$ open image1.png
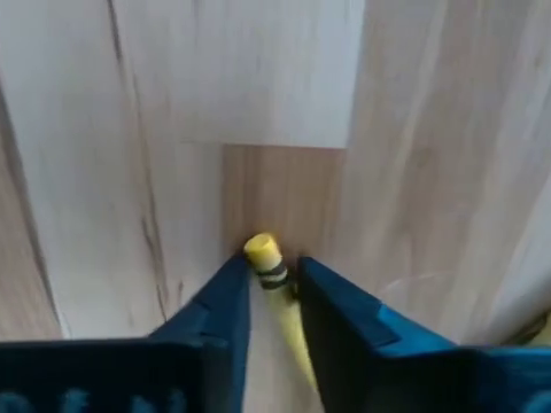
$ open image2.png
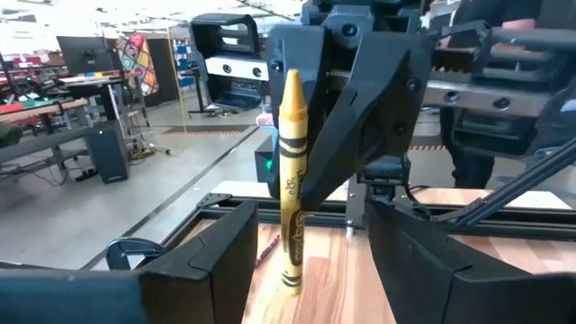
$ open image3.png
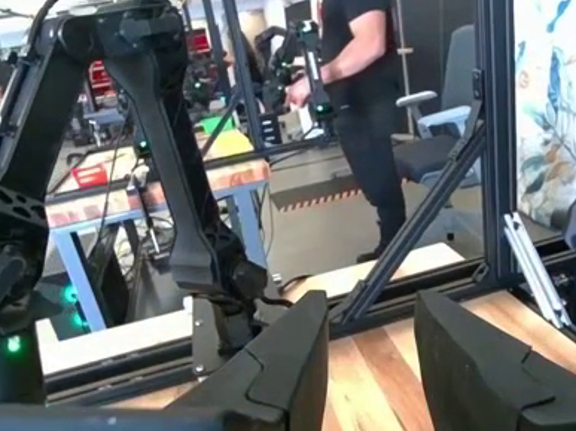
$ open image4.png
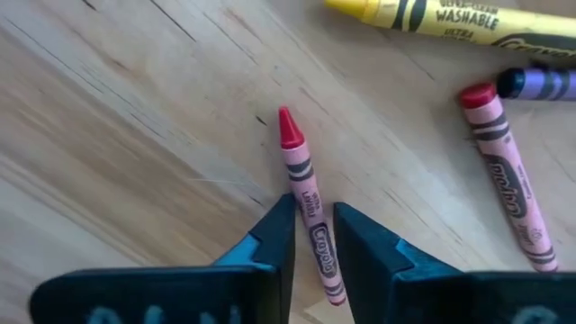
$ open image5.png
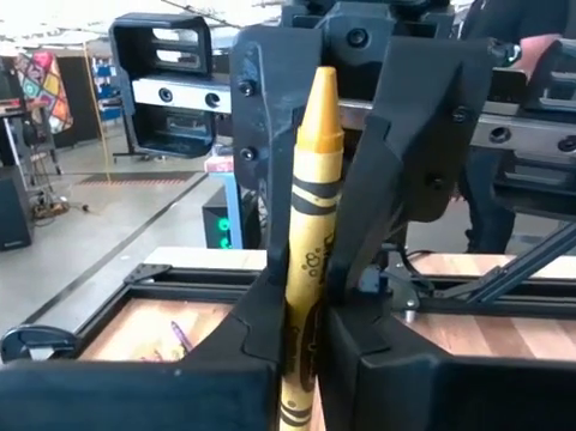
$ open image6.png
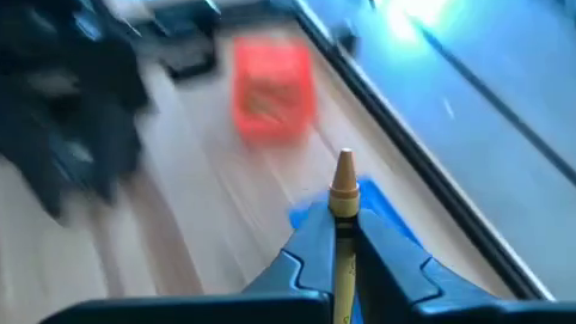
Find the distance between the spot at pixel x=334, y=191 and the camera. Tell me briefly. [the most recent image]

0.101 metres or so.

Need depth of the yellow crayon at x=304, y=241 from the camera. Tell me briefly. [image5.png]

I'd say 0.078 metres.

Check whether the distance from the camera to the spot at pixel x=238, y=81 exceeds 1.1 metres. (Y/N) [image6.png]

N

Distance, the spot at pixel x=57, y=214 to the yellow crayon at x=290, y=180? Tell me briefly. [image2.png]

About 3.200 metres.

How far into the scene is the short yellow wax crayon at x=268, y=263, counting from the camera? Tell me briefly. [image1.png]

The camera is 0.098 metres from the short yellow wax crayon at x=268, y=263.

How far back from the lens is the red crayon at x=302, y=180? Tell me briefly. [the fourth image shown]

Approximately 0.097 metres.

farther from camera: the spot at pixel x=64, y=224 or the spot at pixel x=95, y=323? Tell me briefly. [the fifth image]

The spot at pixel x=64, y=224 is more distant.

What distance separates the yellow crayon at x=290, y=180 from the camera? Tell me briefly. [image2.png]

Roughly 0.093 metres.

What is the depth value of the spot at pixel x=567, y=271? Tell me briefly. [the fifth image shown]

0.624 metres.

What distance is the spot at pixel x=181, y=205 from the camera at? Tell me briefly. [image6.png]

It's about 0.480 metres away.

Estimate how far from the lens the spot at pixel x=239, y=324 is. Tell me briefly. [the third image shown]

About 0.592 metres from the camera.

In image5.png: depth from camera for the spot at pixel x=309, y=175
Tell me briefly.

I'd say 0.072 metres.

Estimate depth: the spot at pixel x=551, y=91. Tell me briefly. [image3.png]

2.420 metres, roughly.

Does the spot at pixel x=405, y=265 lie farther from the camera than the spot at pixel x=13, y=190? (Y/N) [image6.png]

N

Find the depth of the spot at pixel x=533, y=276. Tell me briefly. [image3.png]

Somewhere near 0.578 metres.

